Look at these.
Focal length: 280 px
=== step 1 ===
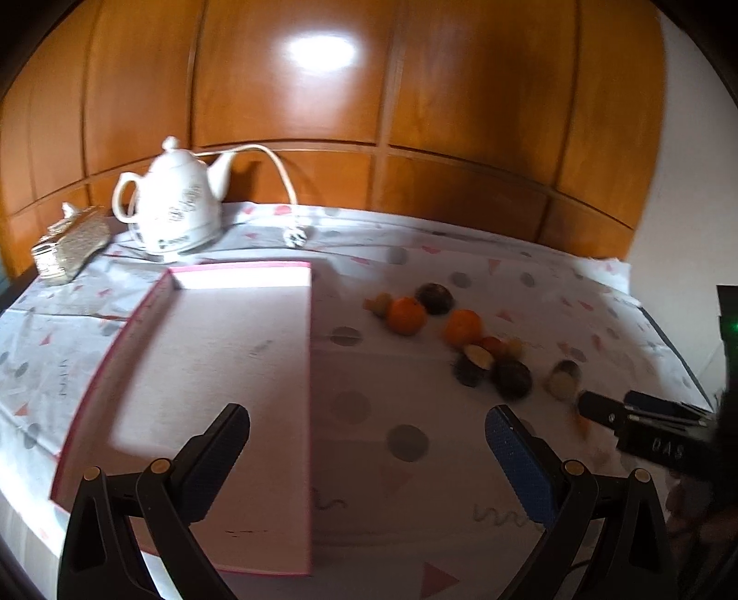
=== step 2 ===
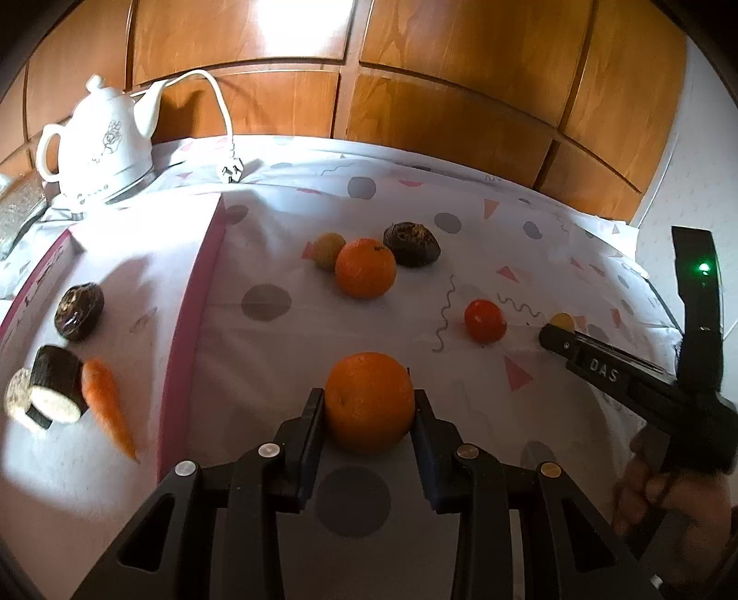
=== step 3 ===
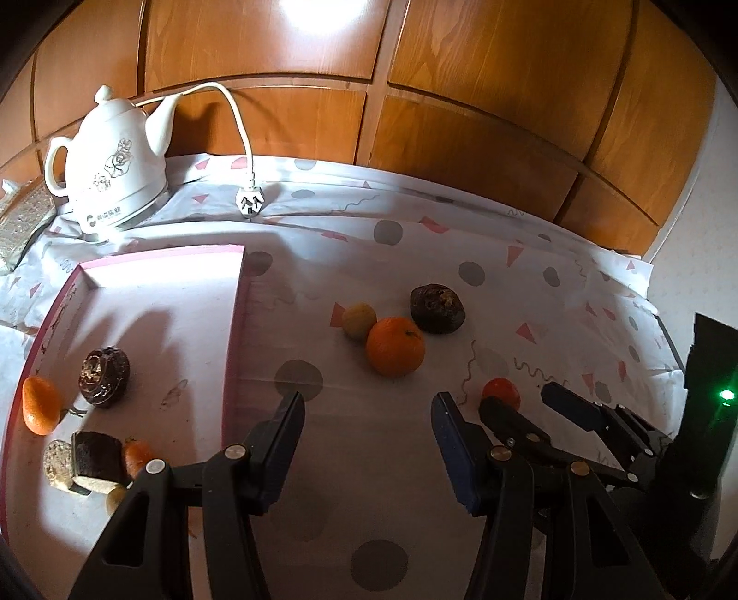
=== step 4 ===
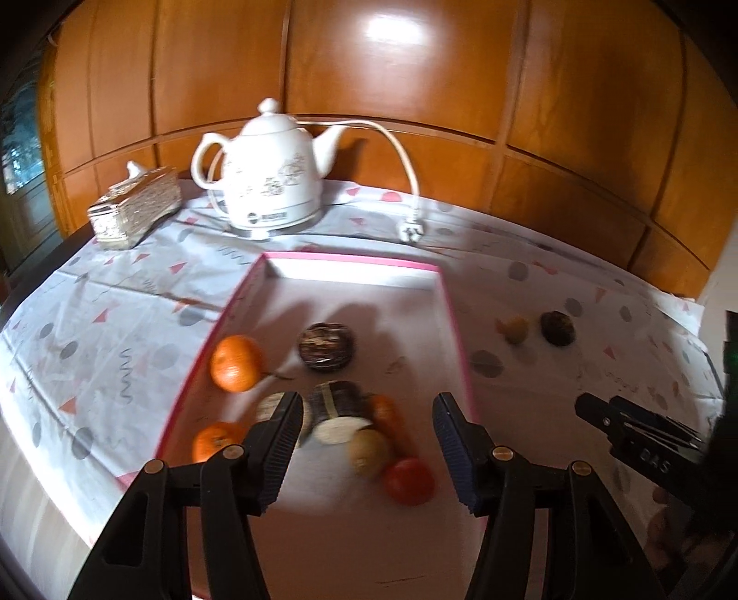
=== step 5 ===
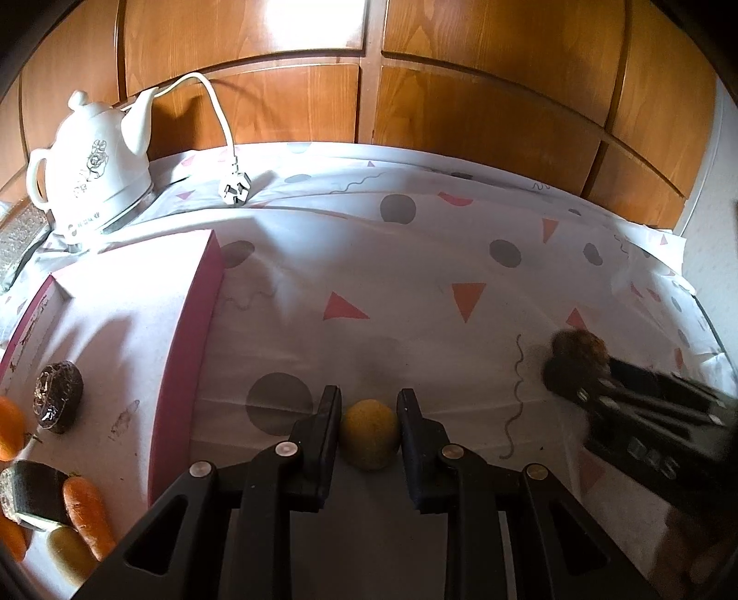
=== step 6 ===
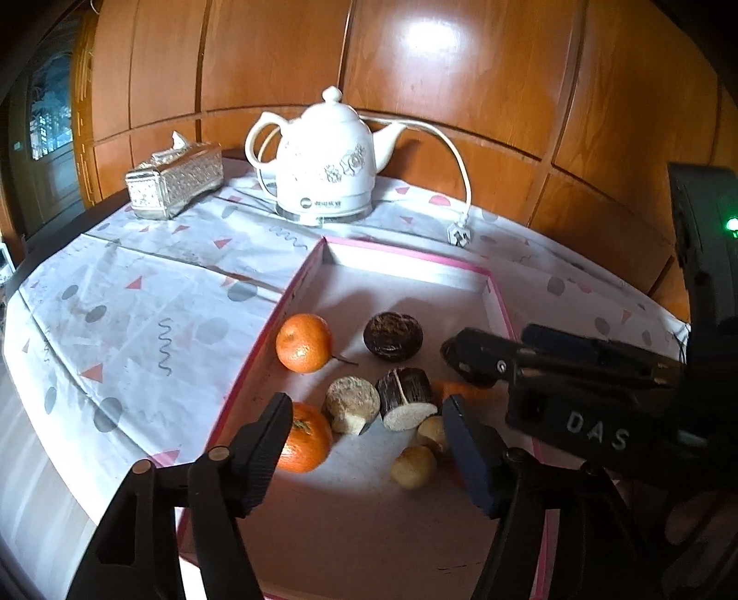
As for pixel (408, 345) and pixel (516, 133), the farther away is pixel (516, 133).
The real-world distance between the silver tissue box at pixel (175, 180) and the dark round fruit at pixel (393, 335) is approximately 43.9 centimetres.
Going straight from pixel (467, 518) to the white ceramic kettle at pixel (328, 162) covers 38.9 centimetres.
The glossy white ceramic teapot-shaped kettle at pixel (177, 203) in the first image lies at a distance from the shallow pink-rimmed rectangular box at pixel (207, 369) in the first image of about 28.4 centimetres.
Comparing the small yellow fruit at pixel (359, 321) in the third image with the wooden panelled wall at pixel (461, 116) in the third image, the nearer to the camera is the small yellow fruit.
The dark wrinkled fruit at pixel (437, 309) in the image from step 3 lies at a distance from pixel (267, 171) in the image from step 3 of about 30.4 centimetres.
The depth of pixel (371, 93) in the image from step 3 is 29.8 centimetres.
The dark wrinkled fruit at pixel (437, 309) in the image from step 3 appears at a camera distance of 21.6 centimetres.
